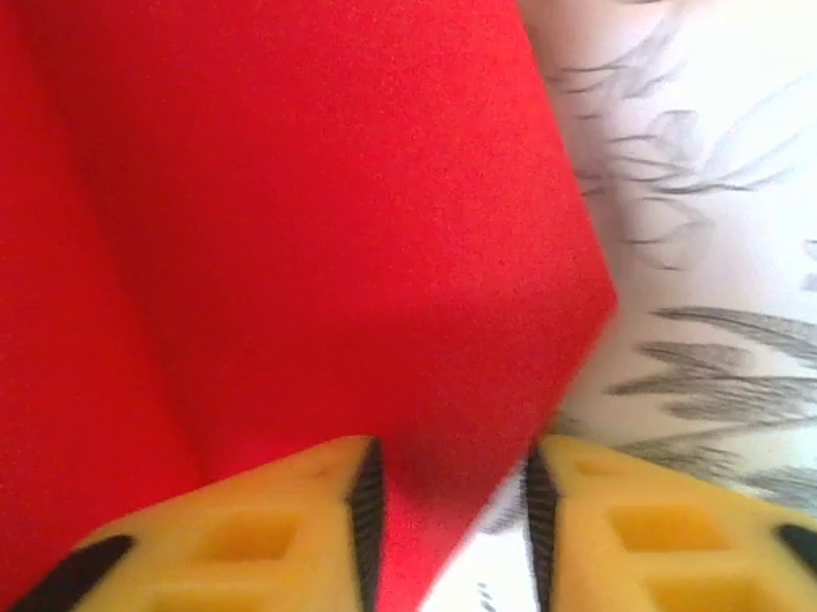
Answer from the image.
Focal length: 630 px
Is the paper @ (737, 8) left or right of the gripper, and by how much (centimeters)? 3.1 centimeters right or so.
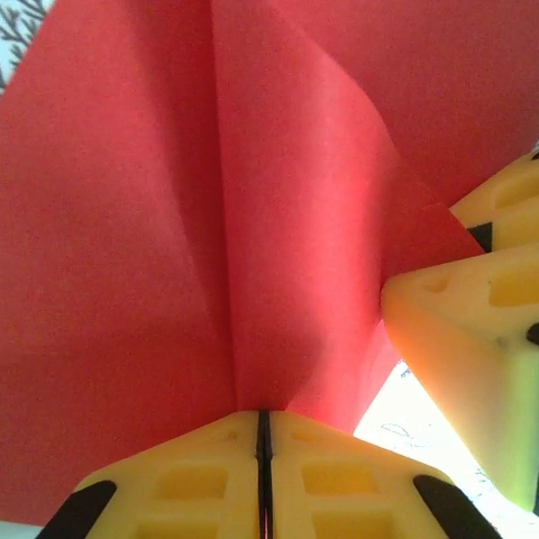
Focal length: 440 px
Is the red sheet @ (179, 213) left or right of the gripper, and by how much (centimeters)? 1.5 centimeters left or so.
